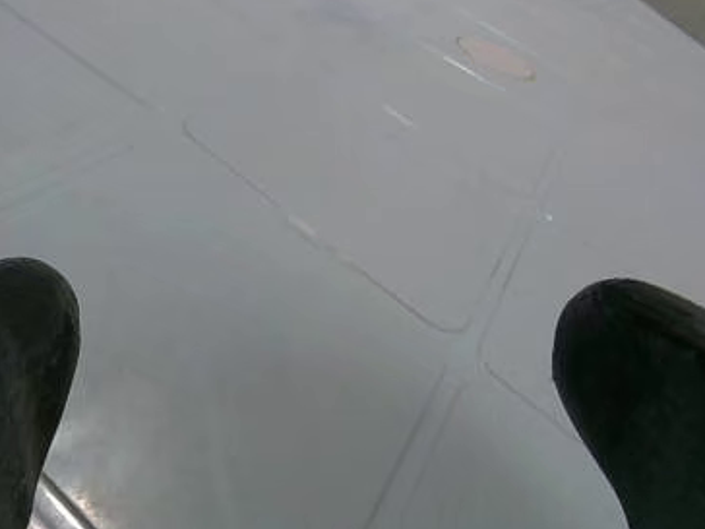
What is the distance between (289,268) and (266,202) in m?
0.03

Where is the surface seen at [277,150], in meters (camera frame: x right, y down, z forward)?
(-0.024, -0.037, 0.254)

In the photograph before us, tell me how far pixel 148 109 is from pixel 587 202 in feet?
0.60

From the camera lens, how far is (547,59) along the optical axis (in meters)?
0.50

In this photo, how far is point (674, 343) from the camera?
0.272ft

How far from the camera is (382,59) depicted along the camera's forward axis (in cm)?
37.5

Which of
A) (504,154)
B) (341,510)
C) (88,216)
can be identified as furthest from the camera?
(504,154)

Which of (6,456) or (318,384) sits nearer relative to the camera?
(6,456)

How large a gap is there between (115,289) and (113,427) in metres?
0.04

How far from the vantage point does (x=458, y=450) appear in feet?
0.58

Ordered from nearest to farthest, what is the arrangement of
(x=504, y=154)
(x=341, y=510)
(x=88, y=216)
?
(x=341, y=510), (x=88, y=216), (x=504, y=154)

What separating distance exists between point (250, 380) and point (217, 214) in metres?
0.06

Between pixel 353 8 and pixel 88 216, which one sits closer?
pixel 88 216

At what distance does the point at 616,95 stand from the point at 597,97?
0.03m

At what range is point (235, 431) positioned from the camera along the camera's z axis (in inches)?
5.99

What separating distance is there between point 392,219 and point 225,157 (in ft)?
0.18

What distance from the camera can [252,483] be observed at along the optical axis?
0.475ft

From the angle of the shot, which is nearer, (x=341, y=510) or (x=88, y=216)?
(x=341, y=510)

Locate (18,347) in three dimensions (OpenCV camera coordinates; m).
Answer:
(-0.035, 0.009, 0.078)

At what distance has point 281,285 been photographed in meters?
0.20

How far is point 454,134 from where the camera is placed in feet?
1.08

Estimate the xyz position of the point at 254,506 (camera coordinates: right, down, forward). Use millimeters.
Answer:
(-18, 44, 141)

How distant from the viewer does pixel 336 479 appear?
15.4cm
